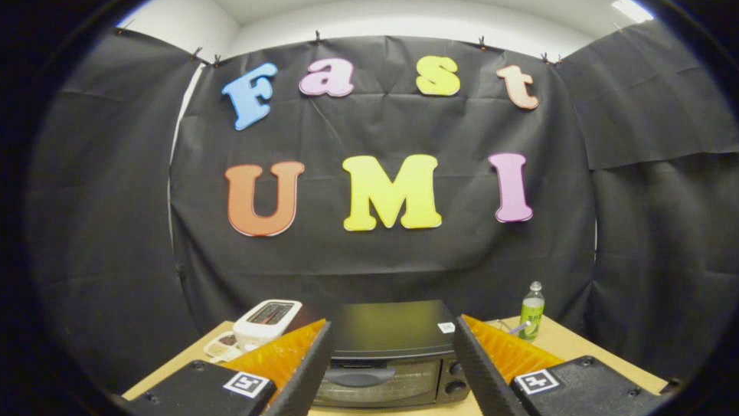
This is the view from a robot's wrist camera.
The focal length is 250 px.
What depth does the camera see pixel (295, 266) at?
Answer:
80.6 cm or so.
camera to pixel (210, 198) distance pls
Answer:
Close to 83.4 cm.
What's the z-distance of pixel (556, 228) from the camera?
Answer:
Roughly 78.2 cm from the viewpoint.
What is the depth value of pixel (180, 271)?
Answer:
It's roughly 75.9 cm from the lens.
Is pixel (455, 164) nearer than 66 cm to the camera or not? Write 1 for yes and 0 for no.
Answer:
0
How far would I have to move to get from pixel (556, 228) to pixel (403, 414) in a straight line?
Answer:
Around 90.4 cm.
